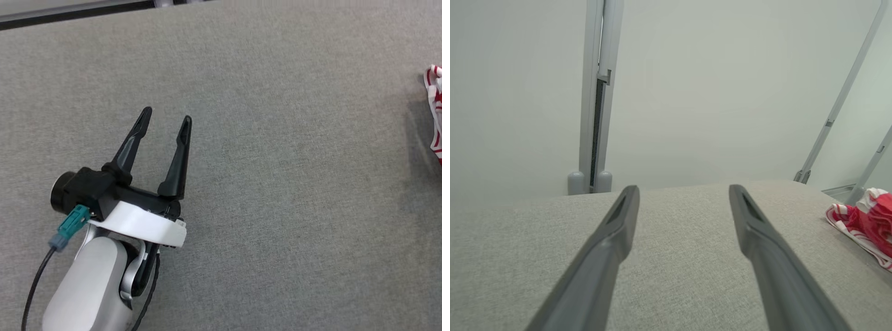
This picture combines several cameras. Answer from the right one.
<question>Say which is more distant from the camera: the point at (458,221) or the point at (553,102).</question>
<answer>The point at (553,102).</answer>
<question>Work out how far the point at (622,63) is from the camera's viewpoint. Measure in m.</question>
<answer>0.545 m.</answer>
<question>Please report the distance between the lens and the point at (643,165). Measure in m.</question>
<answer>0.698 m.</answer>
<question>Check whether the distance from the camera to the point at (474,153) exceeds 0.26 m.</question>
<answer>Yes.</answer>
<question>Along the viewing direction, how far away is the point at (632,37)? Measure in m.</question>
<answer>0.527 m.</answer>
